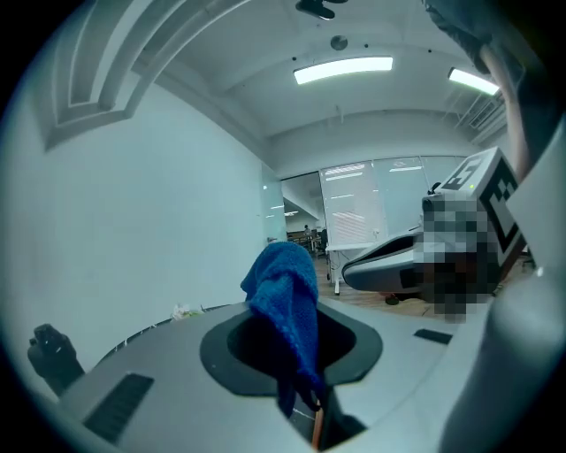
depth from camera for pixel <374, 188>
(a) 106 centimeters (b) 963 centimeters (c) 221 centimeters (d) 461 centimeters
c
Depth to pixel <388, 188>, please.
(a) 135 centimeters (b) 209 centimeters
b
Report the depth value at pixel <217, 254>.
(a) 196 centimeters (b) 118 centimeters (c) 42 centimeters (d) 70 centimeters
b
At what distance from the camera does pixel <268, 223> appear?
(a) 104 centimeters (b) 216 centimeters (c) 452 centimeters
b
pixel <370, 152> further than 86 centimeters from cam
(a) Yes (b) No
a
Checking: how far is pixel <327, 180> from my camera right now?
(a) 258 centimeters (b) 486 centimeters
a
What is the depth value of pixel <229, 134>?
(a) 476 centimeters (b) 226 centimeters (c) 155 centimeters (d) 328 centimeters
c
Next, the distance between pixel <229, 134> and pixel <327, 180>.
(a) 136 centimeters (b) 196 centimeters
b
